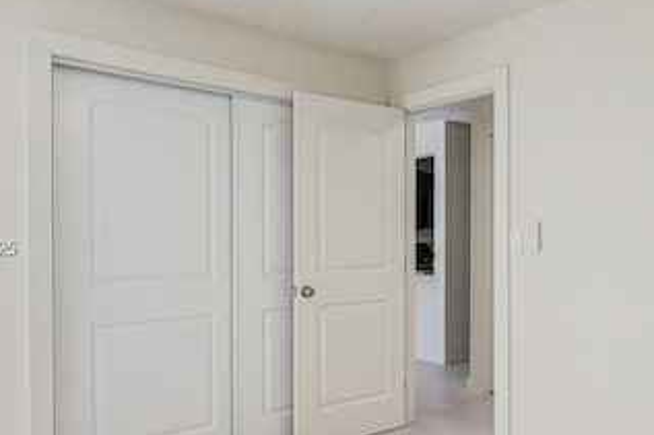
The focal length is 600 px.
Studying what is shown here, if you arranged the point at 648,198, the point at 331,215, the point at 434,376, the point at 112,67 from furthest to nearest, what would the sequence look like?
the point at 434,376 > the point at 331,215 > the point at 112,67 > the point at 648,198

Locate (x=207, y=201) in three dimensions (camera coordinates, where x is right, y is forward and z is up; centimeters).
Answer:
(-59, 321, 8)

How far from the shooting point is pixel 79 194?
2.87m

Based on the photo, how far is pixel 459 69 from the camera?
3.36 m

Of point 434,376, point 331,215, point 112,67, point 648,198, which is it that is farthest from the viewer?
point 434,376

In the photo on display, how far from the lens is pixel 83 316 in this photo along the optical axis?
2865 millimetres

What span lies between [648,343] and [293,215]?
6.27ft

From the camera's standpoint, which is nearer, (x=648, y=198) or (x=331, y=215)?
(x=648, y=198)

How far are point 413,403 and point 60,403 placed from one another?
1990 mm

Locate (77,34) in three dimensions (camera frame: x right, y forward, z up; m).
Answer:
(-1.05, 2.83, 0.79)

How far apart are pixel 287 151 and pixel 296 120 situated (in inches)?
7.4

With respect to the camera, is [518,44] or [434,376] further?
[434,376]

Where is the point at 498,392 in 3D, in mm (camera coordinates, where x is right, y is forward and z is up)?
(913, 3051, -930)

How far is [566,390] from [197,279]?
6.28 ft

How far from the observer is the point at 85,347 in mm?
2864

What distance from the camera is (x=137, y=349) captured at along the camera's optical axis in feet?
9.80

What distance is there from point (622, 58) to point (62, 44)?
241cm

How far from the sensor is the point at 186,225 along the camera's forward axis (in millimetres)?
3139

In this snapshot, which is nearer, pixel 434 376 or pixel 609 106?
pixel 609 106

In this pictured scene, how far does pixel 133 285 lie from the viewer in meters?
2.99

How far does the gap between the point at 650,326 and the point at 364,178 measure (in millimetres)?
1803

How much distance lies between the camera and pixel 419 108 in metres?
3.67

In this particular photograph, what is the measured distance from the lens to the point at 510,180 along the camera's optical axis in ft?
9.90
